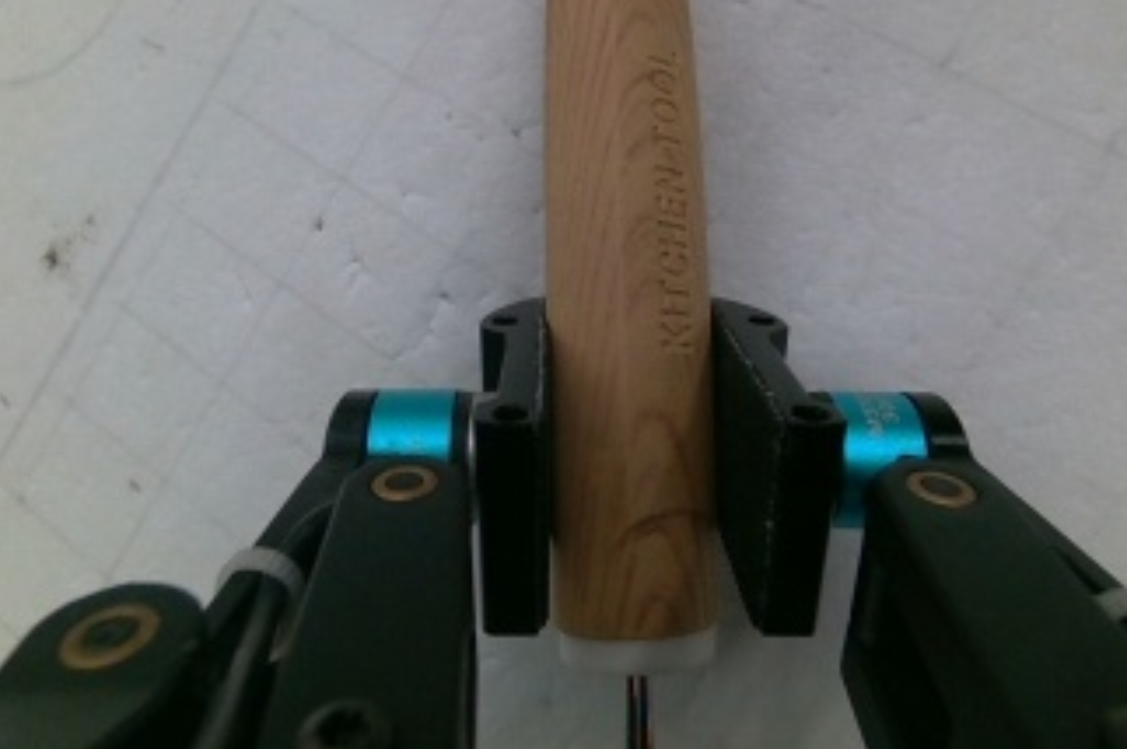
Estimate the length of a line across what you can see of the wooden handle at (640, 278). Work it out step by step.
True span ≈ 1.8 cm
Edge pixels: (546, 281), (704, 277)
Apparent span = sqrt((704 - 546)^2 + (281 - 277)^2) = 158 px
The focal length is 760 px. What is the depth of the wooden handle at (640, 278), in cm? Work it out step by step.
Depth = focal length * true span / apparent span = 760 * 1.8 / 158 = 8.7 cm
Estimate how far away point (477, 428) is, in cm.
7.1
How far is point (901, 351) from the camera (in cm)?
10.5
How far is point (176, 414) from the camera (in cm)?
12.9
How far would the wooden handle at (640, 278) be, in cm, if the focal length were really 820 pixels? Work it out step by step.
Depth = focal length * true span / apparent span = 820 * 1.8 / 158 = 9.3 cm
